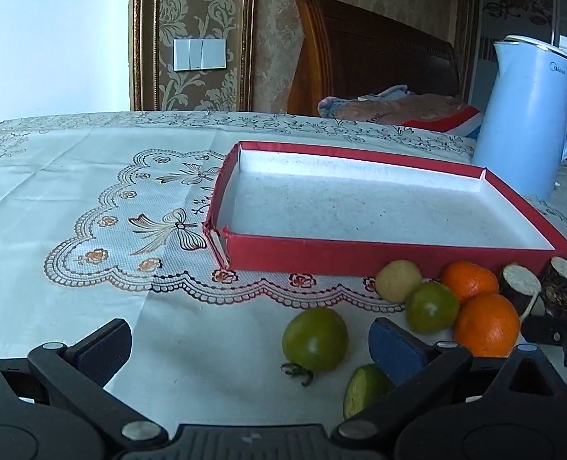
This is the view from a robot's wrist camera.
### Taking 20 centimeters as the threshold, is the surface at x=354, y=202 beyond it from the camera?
yep

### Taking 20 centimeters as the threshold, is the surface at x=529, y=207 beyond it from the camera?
yep

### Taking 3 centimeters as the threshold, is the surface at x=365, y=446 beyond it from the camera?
yep

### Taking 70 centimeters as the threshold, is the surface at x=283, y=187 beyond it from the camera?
nope

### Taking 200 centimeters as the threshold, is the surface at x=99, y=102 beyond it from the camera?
nope

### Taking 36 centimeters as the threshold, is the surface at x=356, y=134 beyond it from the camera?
yep

